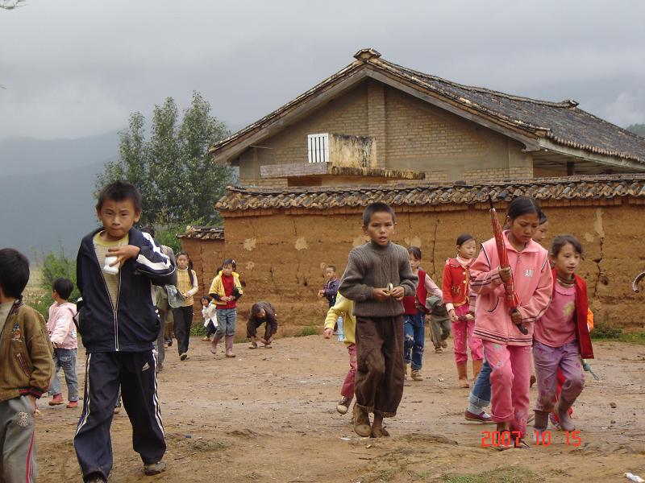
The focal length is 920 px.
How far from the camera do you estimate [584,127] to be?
94.8ft

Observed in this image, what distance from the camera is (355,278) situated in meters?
7.00

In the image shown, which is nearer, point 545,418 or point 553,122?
point 545,418

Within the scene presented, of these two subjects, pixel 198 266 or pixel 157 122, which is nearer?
pixel 198 266

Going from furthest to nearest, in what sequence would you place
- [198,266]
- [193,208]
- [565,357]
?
[193,208] > [198,266] > [565,357]

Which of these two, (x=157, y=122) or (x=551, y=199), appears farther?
(x=157, y=122)

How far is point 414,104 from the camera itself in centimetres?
2361

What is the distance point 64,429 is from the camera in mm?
8250

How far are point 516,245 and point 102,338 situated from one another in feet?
9.76

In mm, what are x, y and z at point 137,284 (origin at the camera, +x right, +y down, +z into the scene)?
(-1173, 274, 5832)

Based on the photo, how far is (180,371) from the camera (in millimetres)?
13180

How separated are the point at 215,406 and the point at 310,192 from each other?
7964 mm

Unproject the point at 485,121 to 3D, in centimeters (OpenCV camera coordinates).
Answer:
(381, -281, 2147)

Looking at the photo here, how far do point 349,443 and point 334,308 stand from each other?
1237 millimetres

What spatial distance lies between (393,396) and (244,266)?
35.4ft

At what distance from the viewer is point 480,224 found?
51.4 feet

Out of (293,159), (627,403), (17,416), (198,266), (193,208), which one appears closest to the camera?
(17,416)

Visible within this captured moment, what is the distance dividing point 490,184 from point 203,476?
35.6 ft

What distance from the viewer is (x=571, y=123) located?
28.5 metres

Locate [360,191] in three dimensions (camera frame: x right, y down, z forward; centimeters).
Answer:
(70, -91, 1681)

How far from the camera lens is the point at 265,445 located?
265 inches

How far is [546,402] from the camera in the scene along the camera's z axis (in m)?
7.02

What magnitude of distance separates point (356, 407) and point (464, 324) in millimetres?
3789
